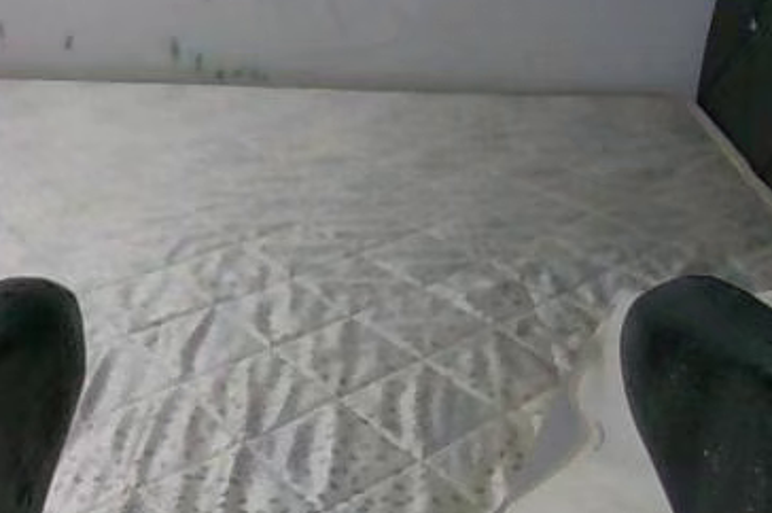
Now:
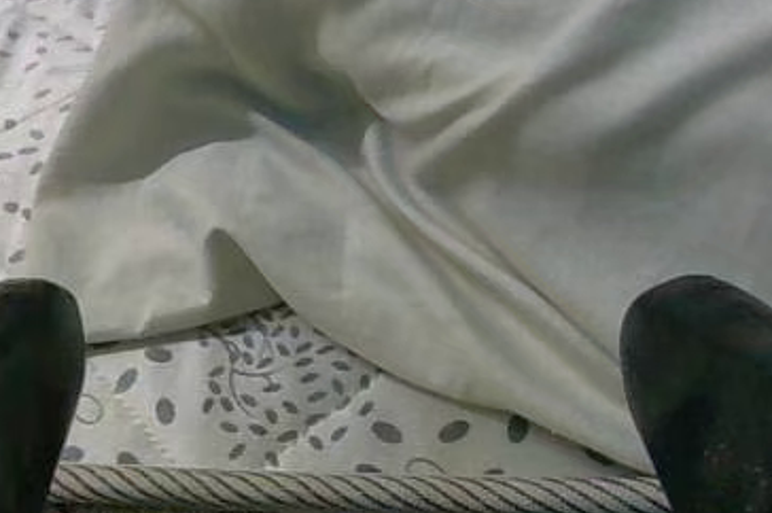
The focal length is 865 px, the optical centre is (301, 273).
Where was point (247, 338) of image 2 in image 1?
out of view
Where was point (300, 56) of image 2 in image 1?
out of view
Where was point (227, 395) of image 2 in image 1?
out of view
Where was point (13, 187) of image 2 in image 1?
out of view
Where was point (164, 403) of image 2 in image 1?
out of view
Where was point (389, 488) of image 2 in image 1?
out of view
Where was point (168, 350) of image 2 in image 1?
out of view
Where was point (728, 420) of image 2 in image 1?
on the gripper
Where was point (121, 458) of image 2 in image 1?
out of view
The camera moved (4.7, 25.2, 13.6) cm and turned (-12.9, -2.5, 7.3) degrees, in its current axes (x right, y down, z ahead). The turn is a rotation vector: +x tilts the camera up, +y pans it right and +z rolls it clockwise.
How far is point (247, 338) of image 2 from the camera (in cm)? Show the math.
Same point in image 1: out of view, so can't triangulate
Depth ~ 24.9 cm
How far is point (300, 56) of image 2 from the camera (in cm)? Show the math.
Same point in image 1: out of view, so can't triangulate
Depth ~ 22.2 cm
